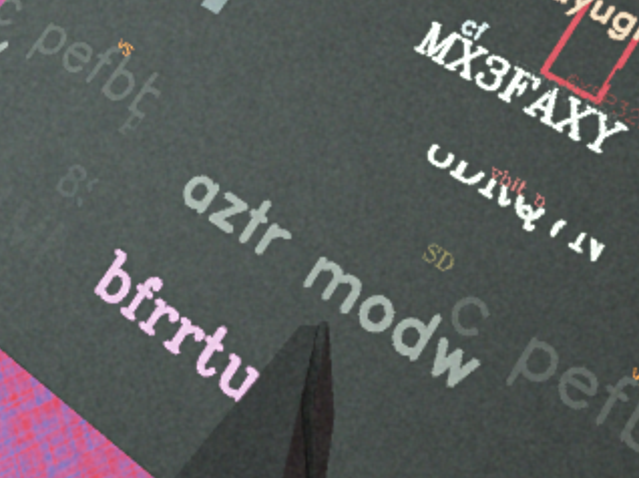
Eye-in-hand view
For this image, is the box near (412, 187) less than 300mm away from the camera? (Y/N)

Y

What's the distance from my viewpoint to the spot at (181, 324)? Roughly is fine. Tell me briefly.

Looks like 172mm.

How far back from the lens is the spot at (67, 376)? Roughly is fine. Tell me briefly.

It's 177mm away.

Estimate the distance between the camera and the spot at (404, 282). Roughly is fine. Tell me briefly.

It's about 159mm away.

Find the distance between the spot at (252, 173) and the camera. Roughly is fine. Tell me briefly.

I'd estimate 172mm.

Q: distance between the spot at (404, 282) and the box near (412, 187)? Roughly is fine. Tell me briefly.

20mm or so.

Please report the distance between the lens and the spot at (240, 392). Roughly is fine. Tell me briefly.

Approximately 166mm.

